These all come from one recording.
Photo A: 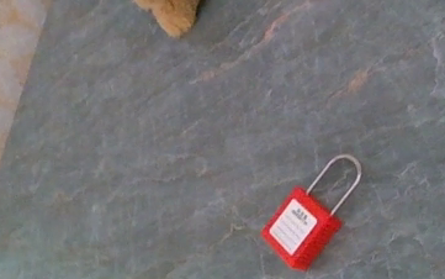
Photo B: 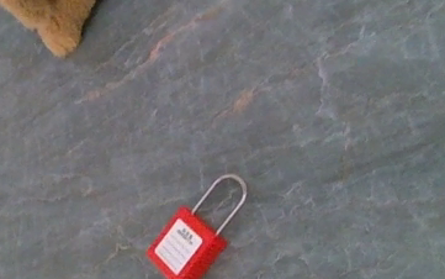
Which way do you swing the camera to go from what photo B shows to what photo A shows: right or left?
left
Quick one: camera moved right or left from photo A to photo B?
right
